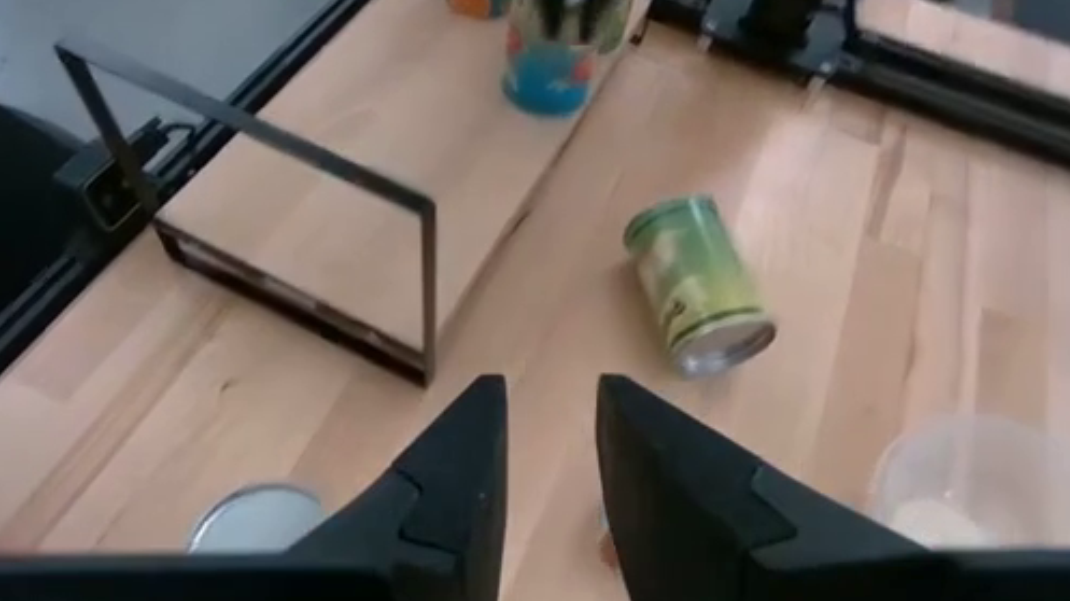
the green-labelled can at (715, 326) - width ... 0.06 meters
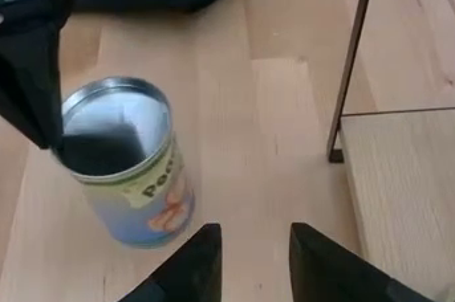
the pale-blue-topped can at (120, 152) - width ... 0.06 meters
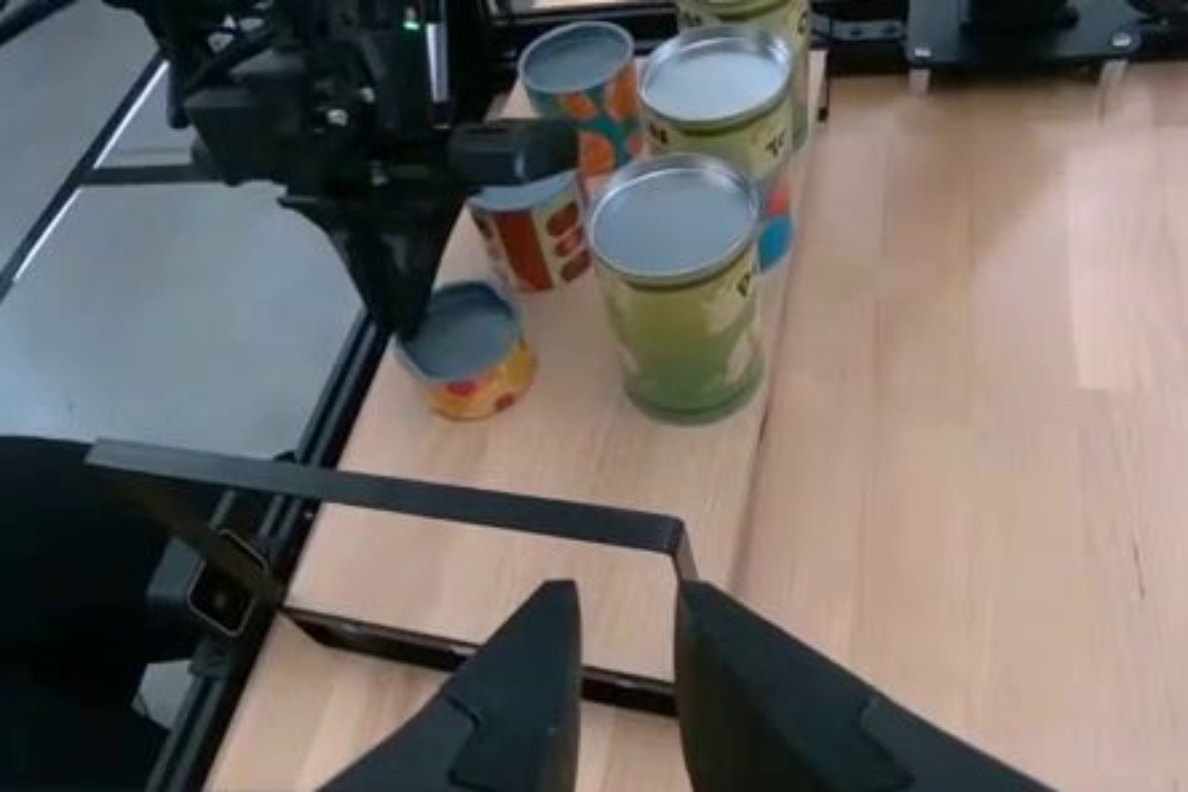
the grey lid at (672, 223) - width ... 0.06 meters
